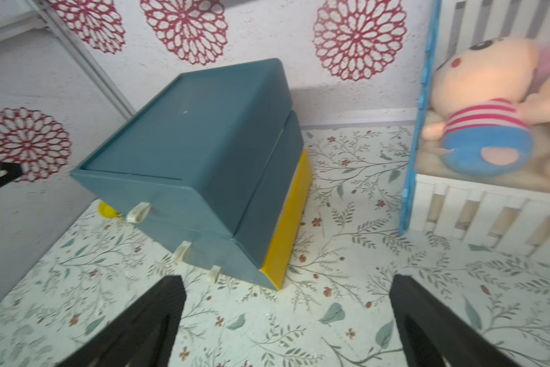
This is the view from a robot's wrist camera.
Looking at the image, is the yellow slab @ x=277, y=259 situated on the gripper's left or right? left
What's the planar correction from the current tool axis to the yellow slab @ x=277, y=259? left: 0.6 in; down: 6.4 in
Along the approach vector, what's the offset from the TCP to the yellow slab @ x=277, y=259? 6.2 in
